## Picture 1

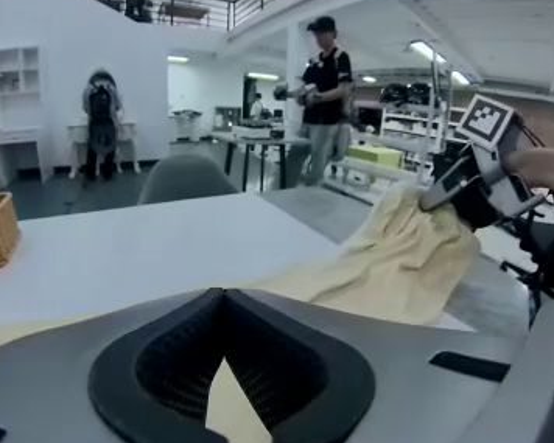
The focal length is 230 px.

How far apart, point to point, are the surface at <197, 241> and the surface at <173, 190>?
1.4 ft
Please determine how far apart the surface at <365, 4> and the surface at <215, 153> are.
12.3 ft
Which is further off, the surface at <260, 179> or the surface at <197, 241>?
the surface at <260, 179>
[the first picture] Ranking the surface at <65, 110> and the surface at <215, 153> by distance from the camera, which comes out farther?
the surface at <215, 153>
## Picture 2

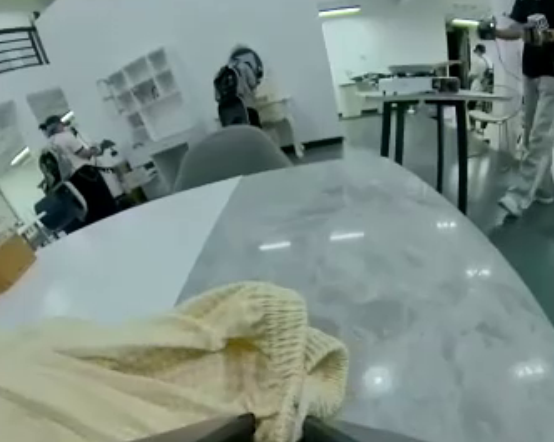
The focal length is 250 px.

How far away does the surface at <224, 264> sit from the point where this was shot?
0.7 ft
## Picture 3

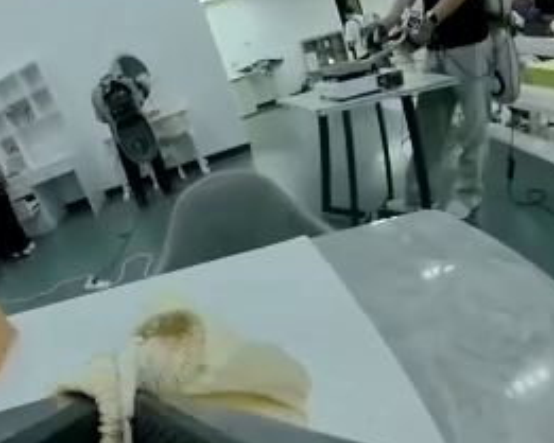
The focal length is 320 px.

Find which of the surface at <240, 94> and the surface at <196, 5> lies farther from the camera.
the surface at <240, 94>
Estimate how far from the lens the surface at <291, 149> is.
12.1 ft
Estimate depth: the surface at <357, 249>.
1.8 ft
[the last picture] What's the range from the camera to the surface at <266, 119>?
17.2 ft
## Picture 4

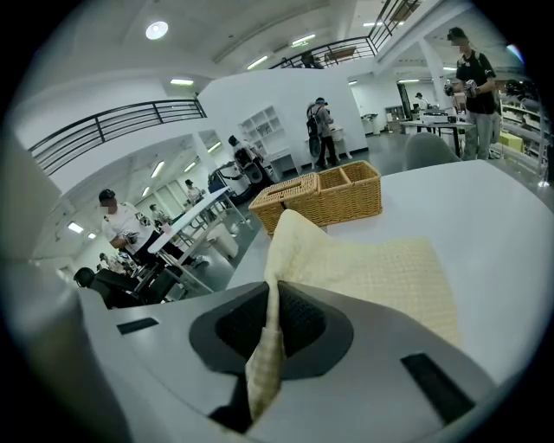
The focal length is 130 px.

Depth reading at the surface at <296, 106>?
8.6 ft
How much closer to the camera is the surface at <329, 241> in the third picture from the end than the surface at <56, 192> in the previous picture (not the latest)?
10.2 ft
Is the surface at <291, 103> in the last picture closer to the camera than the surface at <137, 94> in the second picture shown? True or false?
true
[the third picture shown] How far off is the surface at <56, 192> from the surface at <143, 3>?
8.3 ft
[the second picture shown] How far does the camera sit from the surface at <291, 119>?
10.5 ft
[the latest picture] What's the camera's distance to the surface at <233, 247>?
5.2 ft
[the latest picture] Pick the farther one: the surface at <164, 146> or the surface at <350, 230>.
the surface at <164, 146>
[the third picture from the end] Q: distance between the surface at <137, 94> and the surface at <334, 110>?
9.0 ft
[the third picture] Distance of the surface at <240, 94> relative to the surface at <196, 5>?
8.7 ft
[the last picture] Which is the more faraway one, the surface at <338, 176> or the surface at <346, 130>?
the surface at <346, 130>
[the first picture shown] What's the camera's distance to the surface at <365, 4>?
6.8 ft
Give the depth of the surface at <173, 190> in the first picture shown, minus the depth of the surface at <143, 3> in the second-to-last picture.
-7.2 ft
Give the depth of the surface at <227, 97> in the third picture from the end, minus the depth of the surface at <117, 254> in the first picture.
7.8 ft
